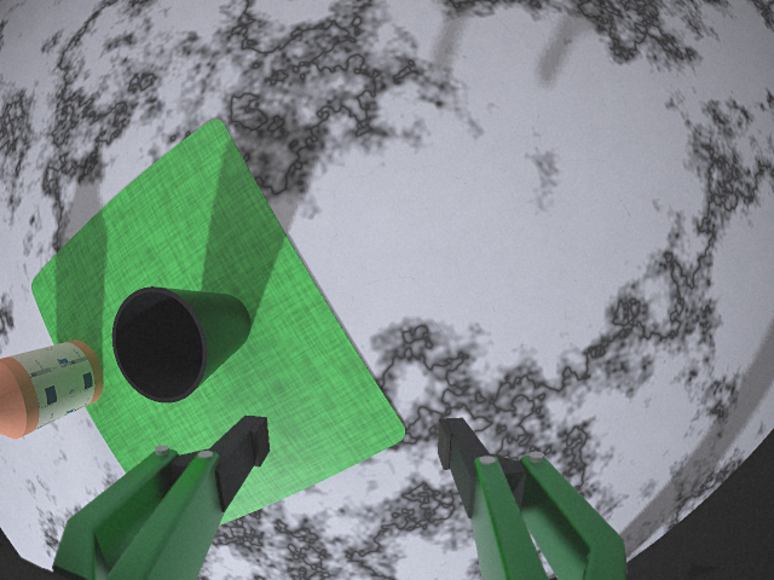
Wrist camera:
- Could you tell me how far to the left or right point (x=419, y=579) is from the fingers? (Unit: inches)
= 1.9 right
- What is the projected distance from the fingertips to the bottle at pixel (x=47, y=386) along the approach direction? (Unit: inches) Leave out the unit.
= 3.9
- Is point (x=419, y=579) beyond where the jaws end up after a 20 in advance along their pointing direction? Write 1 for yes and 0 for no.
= 0
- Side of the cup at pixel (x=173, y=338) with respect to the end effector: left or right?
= left
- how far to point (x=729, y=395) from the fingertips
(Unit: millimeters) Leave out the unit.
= 438
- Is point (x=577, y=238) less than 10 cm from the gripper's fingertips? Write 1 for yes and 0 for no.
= 0
